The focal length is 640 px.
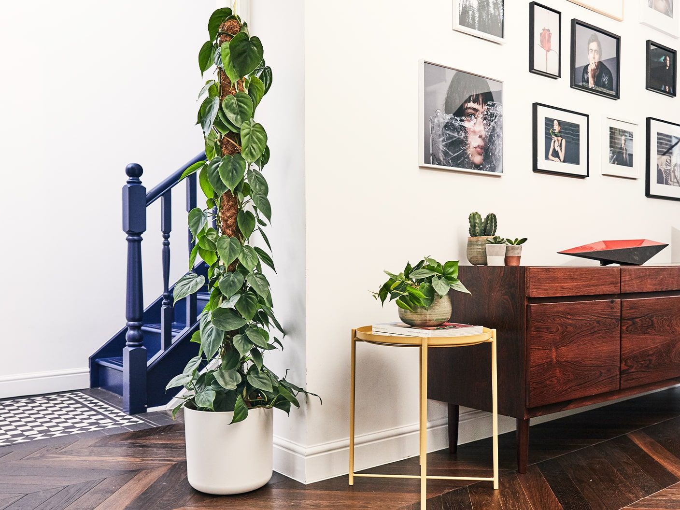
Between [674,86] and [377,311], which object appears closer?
[377,311]

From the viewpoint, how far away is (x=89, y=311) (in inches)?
158

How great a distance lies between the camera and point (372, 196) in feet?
7.96

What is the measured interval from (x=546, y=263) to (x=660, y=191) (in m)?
1.18

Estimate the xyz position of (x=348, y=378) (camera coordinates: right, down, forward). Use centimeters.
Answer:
(3, 46, 236)

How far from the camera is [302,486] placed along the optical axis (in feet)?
7.13

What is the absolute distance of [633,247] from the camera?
2.90 metres

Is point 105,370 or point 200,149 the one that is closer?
point 105,370

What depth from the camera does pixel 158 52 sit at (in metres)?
4.36

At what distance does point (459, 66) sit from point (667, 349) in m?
1.54

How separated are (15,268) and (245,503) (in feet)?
8.02

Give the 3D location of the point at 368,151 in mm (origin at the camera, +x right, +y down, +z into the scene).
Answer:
(107, -389, 2413)

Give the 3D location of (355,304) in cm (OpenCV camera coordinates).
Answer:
(6, 18, 239)

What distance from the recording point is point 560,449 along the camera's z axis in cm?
257

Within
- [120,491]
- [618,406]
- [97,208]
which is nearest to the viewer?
[120,491]

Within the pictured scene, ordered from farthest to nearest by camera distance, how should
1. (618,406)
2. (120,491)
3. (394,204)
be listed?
1. (618,406)
2. (394,204)
3. (120,491)

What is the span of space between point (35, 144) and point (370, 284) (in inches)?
97.8

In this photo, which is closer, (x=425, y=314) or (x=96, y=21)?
(x=425, y=314)

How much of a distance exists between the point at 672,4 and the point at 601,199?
1404 millimetres

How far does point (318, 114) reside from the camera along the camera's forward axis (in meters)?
2.27

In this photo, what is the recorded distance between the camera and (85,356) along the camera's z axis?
13.0 ft

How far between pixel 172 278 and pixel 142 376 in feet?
4.17

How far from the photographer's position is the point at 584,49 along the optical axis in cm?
318
